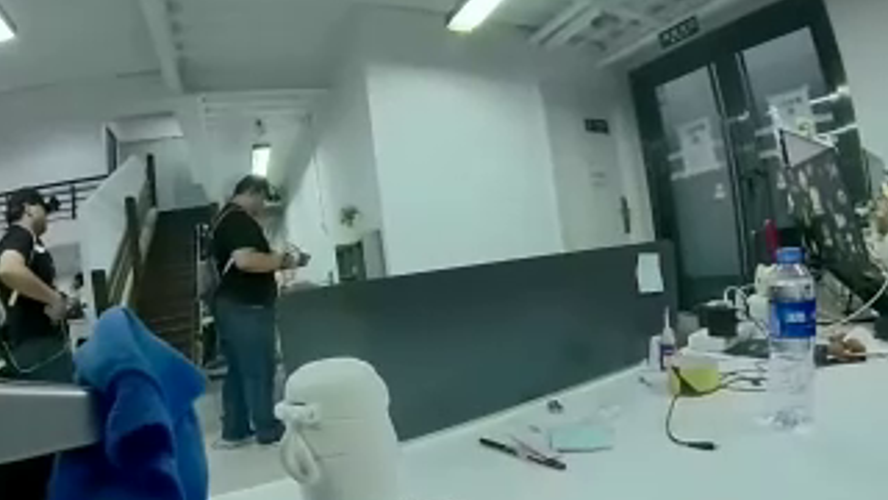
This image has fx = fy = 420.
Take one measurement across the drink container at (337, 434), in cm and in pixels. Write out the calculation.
Real size ≈ 7.1 cm
Opposite edges: (278, 450), (392, 426)
Apparent size = √((392 − 278)² + (450 − 426)²) = 116 px
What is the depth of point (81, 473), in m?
0.158
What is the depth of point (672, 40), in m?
2.470
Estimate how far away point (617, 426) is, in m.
0.565
